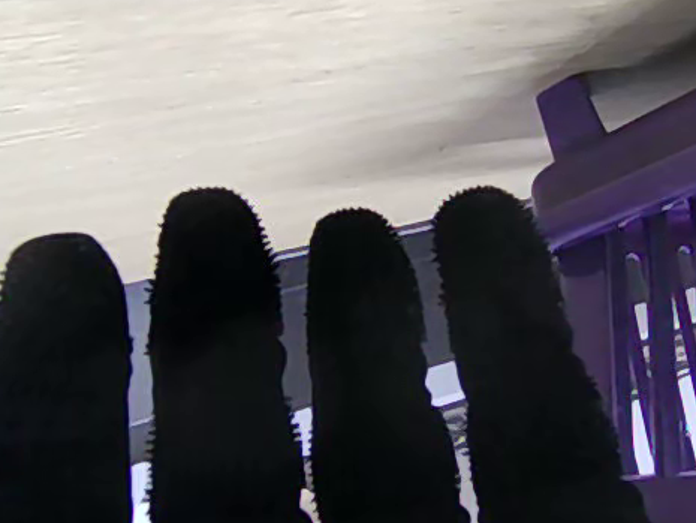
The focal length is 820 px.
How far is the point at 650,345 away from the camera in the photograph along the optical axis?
0.943 feet

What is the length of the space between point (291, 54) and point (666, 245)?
0.483 feet

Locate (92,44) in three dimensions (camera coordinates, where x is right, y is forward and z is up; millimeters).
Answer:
(-62, 199, 52)

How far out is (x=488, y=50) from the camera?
276 mm

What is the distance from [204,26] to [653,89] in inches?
9.82

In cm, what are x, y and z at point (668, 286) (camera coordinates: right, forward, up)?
(11.2, 28.4, -0.9)

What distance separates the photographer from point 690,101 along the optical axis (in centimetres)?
26.8

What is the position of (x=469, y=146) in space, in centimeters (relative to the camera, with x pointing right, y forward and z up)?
(5.9, 39.5, 5.6)

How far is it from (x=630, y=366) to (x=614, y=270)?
0.036 metres

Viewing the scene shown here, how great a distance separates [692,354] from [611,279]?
4.4 cm

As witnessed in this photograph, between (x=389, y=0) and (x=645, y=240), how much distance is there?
0.448 feet

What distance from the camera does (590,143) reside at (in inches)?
12.37

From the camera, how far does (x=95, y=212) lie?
1.088ft

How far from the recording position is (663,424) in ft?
0.910

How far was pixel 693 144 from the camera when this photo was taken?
0.853 feet

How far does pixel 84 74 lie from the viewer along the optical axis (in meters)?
0.212

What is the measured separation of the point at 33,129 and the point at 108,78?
34 mm

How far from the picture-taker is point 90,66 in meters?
0.209
